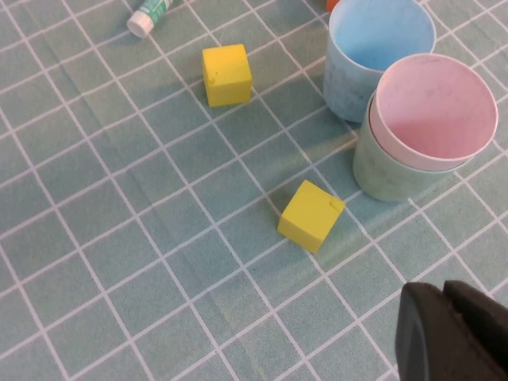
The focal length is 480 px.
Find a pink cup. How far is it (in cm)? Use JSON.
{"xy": [435, 112], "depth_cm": 35.0}
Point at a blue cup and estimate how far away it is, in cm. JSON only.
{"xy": [373, 48], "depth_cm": 40.7}
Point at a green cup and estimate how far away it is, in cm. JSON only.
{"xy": [389, 175], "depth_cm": 33.2}
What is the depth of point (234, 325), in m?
0.35
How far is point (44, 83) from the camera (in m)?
0.42
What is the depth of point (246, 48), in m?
0.44
